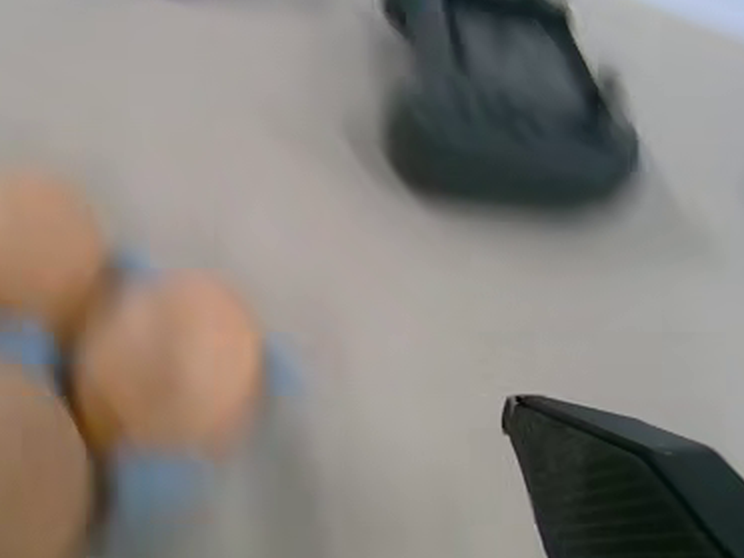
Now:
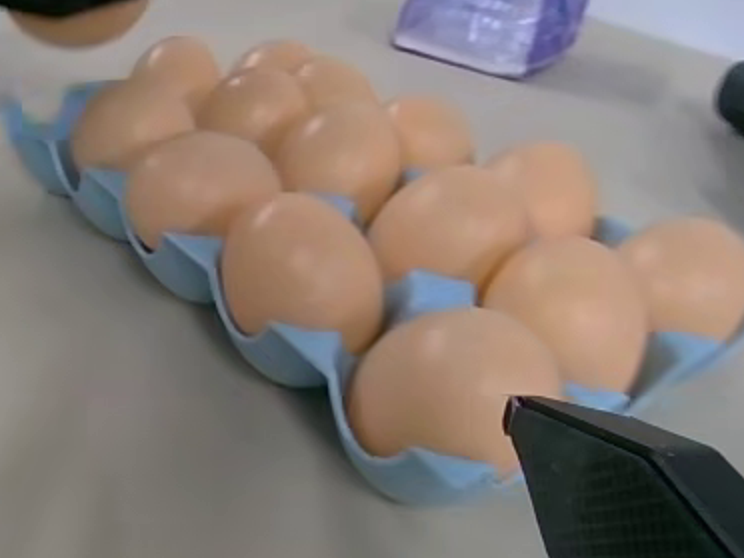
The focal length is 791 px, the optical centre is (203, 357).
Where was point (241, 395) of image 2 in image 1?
out of view
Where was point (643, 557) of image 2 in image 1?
on the gripper
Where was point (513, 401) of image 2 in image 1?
on the gripper
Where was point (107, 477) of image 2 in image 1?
out of view
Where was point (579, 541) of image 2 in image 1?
on the gripper
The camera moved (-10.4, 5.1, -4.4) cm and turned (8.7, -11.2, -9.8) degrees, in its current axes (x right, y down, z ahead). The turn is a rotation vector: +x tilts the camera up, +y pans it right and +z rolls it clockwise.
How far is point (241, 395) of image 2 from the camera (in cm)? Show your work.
Match in image 1: out of view, so can't triangulate
Depth ≈ 22.2 cm
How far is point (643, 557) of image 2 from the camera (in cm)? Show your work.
Match in image 1: it moves with the camera, so can't triangulate
Depth ≈ 7.3 cm
